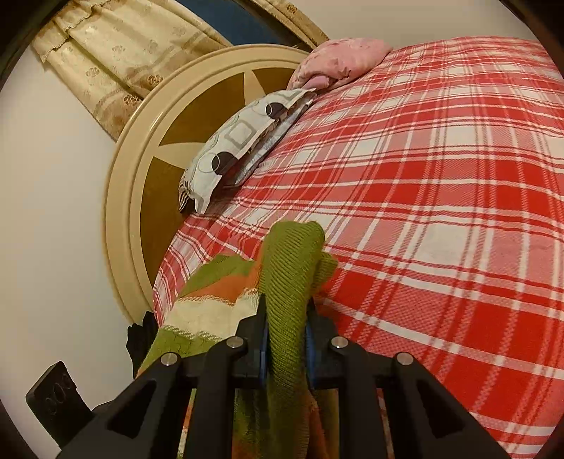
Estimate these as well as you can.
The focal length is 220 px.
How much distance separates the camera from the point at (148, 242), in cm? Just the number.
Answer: 76.5
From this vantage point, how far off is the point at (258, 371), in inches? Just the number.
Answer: 2.6
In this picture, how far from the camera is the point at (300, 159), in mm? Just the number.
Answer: 448
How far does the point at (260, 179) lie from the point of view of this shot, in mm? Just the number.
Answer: 540
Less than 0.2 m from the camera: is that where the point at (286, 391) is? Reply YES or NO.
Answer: YES
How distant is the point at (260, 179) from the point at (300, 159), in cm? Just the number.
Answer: 13.4
